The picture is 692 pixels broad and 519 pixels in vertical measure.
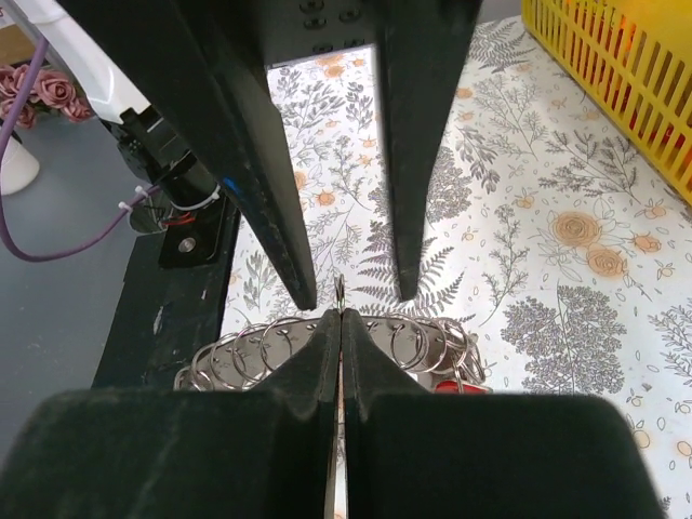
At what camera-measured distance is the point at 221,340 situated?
0.393 metres

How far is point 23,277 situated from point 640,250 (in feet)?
2.175

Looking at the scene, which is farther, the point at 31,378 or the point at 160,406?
the point at 31,378

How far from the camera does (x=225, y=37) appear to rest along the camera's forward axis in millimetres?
80

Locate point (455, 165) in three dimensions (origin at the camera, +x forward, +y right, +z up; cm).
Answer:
(45.4, 11.7, 10.5)

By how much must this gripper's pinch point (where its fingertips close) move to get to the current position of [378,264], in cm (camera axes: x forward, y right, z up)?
(25.6, 3.2, 1.9)

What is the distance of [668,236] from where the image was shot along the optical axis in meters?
0.356

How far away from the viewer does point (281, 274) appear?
0.118 metres

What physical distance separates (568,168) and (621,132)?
7.2 cm

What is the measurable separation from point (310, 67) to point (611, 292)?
1.656ft

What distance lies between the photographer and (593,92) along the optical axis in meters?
0.447

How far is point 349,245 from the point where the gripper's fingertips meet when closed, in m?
0.279

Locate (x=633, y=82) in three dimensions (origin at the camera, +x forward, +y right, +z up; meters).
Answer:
(0.374, 0.255, 0.162)

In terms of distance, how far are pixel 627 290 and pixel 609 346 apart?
5.4cm

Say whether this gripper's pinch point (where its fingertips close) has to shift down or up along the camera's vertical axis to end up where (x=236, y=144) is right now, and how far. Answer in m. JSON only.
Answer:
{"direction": "up", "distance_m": 0.045}

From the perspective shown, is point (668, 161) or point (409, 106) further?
point (668, 161)

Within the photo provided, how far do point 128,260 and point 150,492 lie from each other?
51.7 centimetres

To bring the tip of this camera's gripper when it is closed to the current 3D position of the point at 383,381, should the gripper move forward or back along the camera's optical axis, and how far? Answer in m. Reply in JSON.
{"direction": "back", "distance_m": 0.065}

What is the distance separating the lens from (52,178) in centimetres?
62.1

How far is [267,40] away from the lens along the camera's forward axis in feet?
0.390

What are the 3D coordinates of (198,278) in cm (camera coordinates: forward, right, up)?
(44.8, -15.6, -1.5)

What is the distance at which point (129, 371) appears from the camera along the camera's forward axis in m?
0.401

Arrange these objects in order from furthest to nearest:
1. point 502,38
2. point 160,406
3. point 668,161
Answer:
point 502,38 → point 668,161 → point 160,406

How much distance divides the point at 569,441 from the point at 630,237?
15.93 inches

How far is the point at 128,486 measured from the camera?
0.030 metres

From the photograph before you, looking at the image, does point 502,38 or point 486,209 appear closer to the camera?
point 486,209

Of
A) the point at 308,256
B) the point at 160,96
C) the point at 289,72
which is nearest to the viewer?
the point at 160,96
